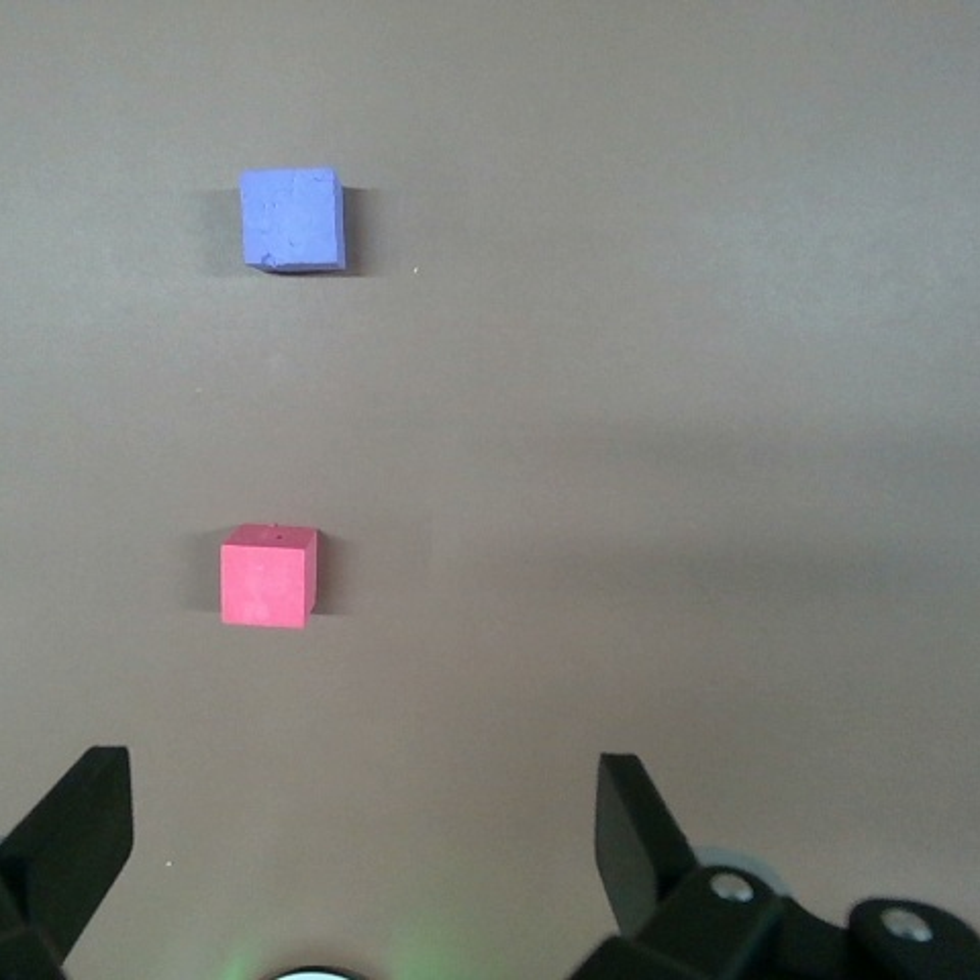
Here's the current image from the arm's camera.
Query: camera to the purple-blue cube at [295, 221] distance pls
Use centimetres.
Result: About 51.2 centimetres from the camera.
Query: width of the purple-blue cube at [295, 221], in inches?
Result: I'd say 2.6 inches.
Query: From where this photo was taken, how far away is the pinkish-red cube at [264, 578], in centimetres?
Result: Around 56.0 centimetres.
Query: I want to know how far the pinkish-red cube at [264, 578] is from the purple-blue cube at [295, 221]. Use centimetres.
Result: roughly 24.3 centimetres
